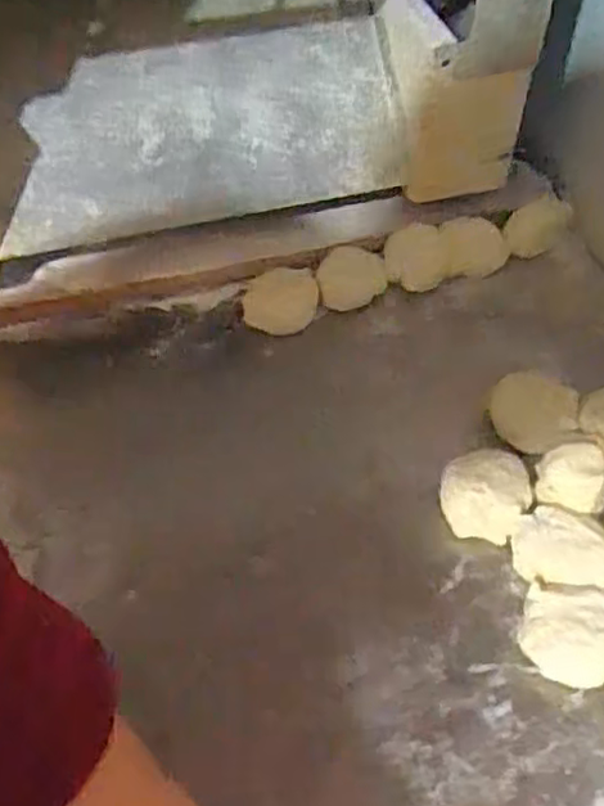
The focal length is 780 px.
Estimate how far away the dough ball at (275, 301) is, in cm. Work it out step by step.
Endpoints: (241, 301), (319, 301)
Physical size: about 6.0 cm
Size in the image = 319 - 241 = 78 px
Depth = focal length * physical size / size in the image = 780 * 6.0 / 78 = 60.0 cm
